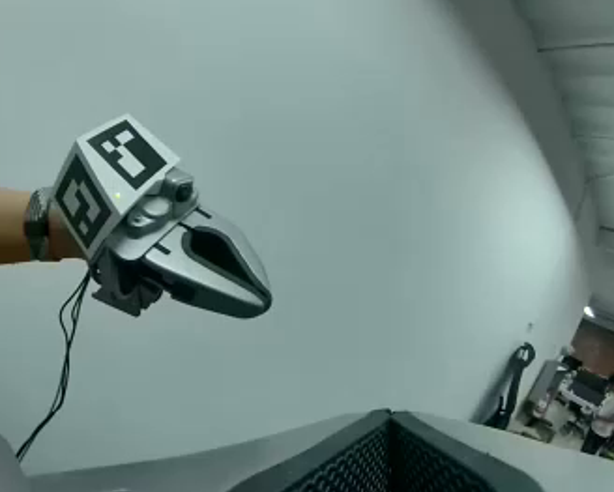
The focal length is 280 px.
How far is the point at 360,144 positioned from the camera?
77.6 centimetres

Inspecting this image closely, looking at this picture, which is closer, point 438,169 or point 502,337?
point 438,169

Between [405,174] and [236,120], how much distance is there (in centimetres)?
51.9

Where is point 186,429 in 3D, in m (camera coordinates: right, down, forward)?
(-0.407, 0.550, 0.796)

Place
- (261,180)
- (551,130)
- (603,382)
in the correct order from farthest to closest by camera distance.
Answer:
(603,382) > (551,130) > (261,180)

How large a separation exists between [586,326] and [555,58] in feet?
20.844

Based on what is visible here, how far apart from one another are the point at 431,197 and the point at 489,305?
809mm

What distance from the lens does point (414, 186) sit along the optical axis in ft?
2.896

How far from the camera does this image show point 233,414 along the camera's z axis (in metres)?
0.848

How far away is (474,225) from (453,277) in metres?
0.248

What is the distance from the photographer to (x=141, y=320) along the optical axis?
0.680 m

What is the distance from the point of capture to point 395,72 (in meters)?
0.748

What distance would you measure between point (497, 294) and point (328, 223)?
1.111 m

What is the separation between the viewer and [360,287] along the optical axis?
2.989 ft

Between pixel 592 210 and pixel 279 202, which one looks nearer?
pixel 279 202

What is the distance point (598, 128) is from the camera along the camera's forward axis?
1.047 metres

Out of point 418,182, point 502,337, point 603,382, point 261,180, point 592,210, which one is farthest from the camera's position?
point 603,382

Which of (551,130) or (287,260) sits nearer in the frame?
(287,260)

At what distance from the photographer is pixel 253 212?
0.726 meters

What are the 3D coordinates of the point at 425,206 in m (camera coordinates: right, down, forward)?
(0.408, -0.145, 0.926)

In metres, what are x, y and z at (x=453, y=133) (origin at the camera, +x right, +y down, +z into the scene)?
(0.500, -0.417, 0.884)

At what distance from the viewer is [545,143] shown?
1.118m

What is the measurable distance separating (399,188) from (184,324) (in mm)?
735
